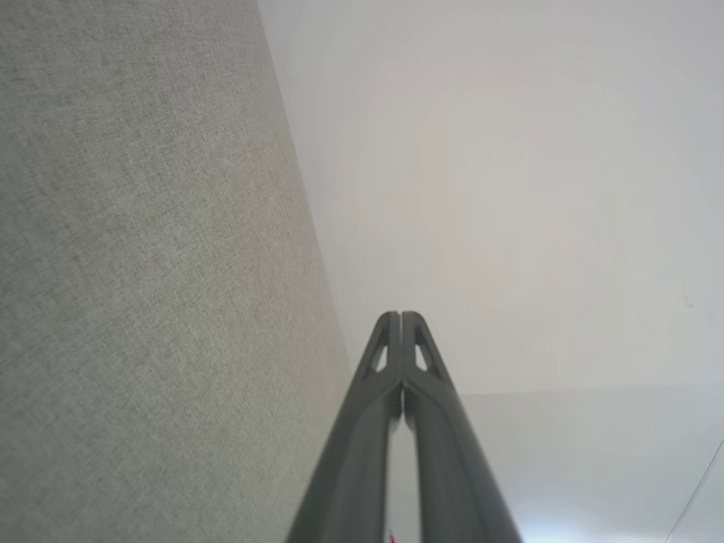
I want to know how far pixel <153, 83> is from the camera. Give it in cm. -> 19.5cm.
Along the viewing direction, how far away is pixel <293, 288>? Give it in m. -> 0.347m.
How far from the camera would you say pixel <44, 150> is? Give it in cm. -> 14.2cm.
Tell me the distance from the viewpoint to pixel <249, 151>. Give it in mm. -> 288mm.
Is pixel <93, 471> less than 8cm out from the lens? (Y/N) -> N.
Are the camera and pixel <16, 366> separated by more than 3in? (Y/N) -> Y.
